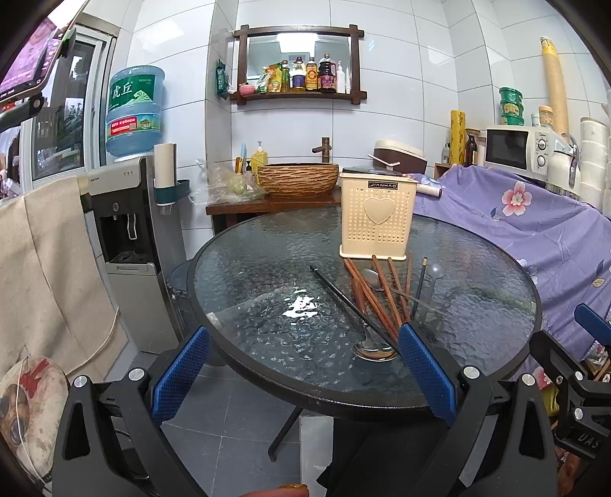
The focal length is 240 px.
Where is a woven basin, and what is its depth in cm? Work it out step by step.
Pixel: (281, 180)
Opposite edges: (298, 163), (298, 197)
Apparent span = 197 − 163 = 34 px
True span ≈ 14.1 cm
Distance = focal length × true span ÷ apparent span = 240 × 14.1 ÷ 34 = 99.5 cm
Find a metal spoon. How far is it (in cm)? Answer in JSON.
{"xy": [372, 278], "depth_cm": 35.6}
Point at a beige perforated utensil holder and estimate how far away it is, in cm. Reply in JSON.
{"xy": [376, 204], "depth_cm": 39.4}
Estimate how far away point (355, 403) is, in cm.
17.0
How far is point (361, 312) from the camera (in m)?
0.28
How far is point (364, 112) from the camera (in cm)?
116.5
